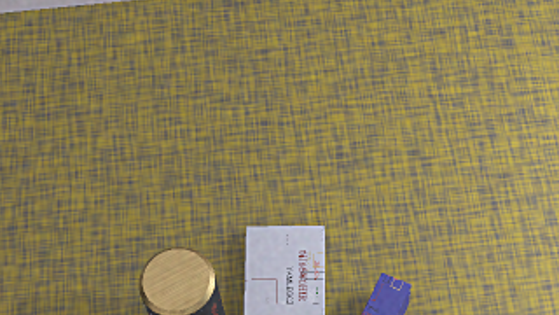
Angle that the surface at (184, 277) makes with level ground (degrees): 0
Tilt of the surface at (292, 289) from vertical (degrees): 90
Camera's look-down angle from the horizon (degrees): 60
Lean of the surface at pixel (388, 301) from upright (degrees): 89
